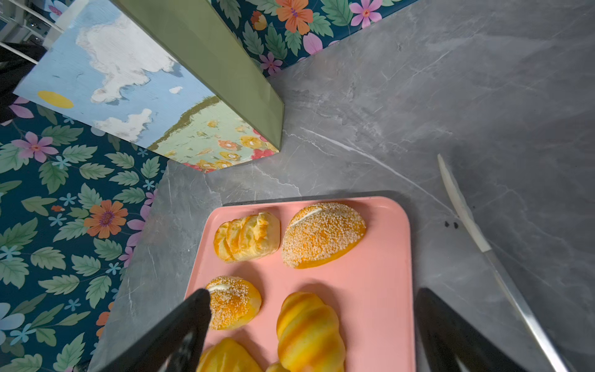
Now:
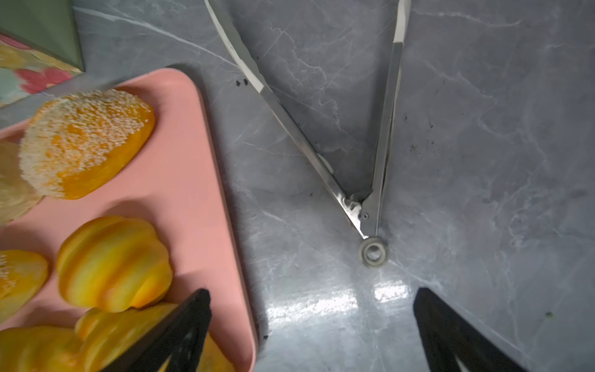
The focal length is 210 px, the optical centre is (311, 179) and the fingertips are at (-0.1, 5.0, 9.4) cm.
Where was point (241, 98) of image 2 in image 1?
[448, 239]
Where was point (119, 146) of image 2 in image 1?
[341, 250]
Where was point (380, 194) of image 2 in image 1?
out of view
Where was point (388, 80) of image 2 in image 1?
out of view
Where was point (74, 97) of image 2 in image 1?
[325, 208]
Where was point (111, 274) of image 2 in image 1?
[313, 356]
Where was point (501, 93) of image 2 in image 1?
out of view
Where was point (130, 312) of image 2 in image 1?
out of view
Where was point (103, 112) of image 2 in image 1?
[341, 226]
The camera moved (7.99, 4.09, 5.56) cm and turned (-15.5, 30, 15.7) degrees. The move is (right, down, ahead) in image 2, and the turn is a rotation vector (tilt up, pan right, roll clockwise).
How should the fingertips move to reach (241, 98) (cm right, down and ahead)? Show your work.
Match in image 1: (448, 239)
Lens distortion: small
With the camera's turn undone = (448, 239) rotated by (15.5, -30, -15.7) degrees = (323, 157)
Disparity in x = 323 - 241 = 82 px
Pixels from centre = 323 - 311 = 12 px
Depth = (focal length · move right - pixels from centre · move ahead) / disparity = (210 · 7.99 - 12 · 5.56) / 82 = (1677.9 - 66.72) / 82 = 1611.18 / 82 = 19.6 cm
Right of the camera ≈ -6.6 cm
Down from the camera ≈ -7.1 cm
Offset = (right, down, depth) - fingertips = (-6.6, -7.1, 19.6) - (-0.1, 5.0, 9.4) = (-6.5, -12.1, 10.2) cm
Would the fingertips close on that exact spot? no
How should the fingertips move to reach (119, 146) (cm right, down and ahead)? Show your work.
Match in image 1: (341, 250)
Lens distortion: small
With the camera's turn undone = (341, 250) rotated by (15.5, -30, -15.7) degrees = (240, 197)
Disparity in x = 240 - 119 = 121 px
Pixels from centre = 240 - 311 = -71 px
Depth = (focal length · move right - pixels from centre · move ahead) / disparity = (210 · 7.99 - (-71) · 5.56) / 121 = (1677.9 - (-394.76)) / 121 = 2072.66 / 121 = 17.1 cm
Right of the camera ≈ -15.8 cm
Down from the camera ≈ -2.6 cm
Offset = (right, down, depth) - fingertips = (-15.8, -2.6, 17.1) - (-0.1, 5.0, 9.4) = (-15.7, -7.6, 7.7) cm
Would the fingertips close on that exact spot? no
